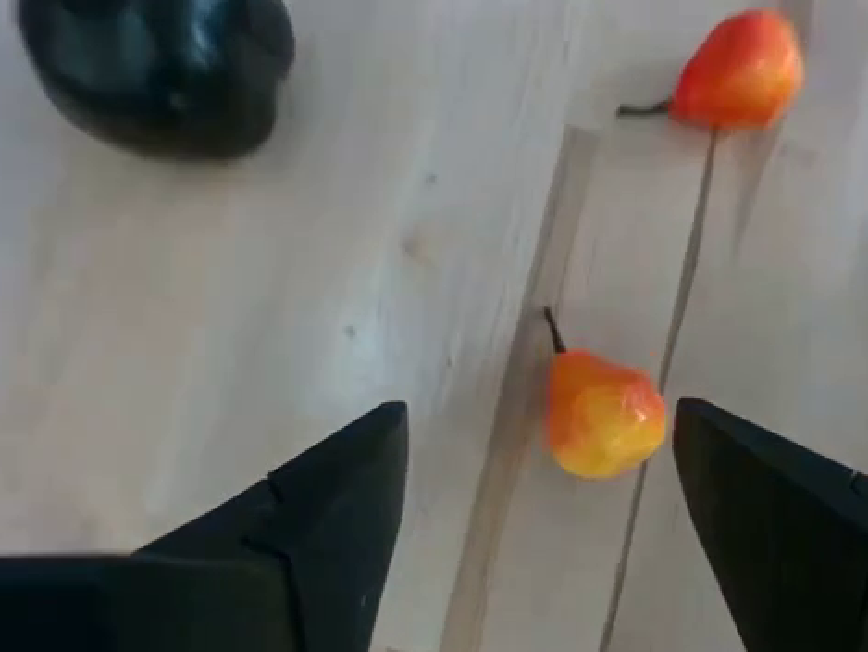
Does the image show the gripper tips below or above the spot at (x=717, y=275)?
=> Below.
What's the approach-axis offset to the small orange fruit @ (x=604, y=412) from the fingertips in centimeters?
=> 3cm.
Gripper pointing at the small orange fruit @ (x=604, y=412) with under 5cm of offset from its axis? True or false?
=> True.
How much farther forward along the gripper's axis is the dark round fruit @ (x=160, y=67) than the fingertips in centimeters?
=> 5cm.
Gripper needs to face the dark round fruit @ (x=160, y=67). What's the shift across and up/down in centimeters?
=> Left by 8cm, then up by 6cm.
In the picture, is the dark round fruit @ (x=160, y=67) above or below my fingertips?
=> Above.
